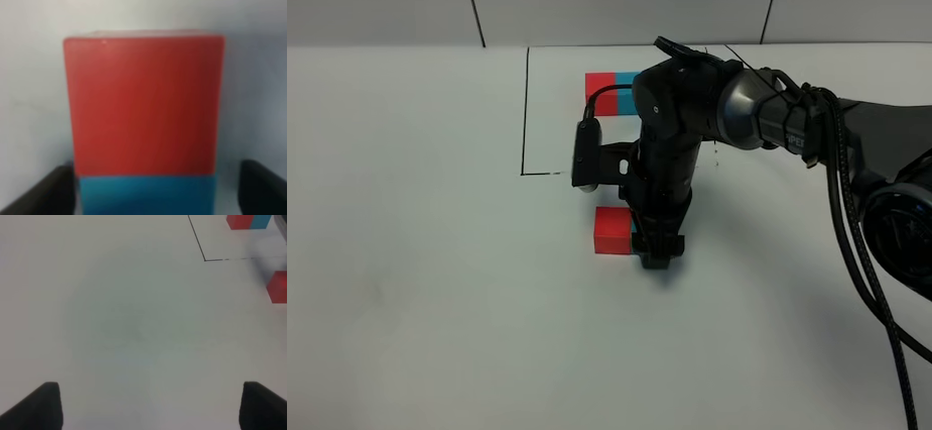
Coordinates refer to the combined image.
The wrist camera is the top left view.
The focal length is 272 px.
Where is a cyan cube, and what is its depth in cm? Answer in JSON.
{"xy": [146, 195], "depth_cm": 9.2}
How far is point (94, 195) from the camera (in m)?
0.09
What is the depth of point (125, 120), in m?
0.08
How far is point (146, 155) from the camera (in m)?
0.09
